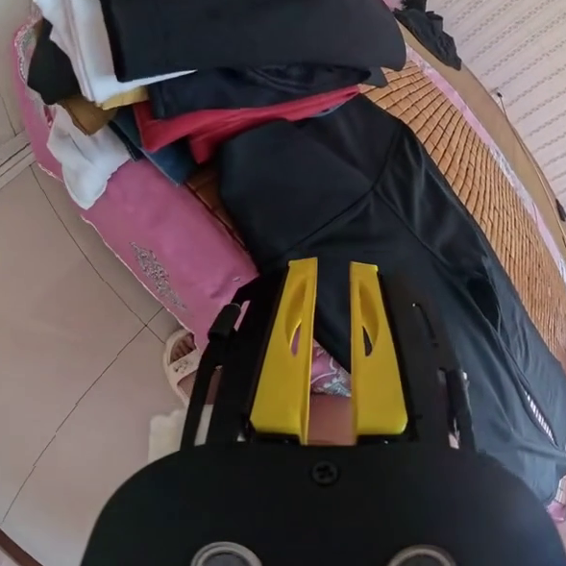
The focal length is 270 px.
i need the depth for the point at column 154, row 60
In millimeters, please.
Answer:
approx. 92 millimeters
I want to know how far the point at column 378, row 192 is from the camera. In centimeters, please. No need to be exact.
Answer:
approx. 33 centimeters
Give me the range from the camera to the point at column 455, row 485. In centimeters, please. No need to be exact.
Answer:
approx. 4 centimeters
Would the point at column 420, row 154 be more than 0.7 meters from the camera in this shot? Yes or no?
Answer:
no
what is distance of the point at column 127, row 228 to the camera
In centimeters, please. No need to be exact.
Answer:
approx. 31 centimeters
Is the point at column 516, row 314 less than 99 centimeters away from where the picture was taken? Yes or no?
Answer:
yes
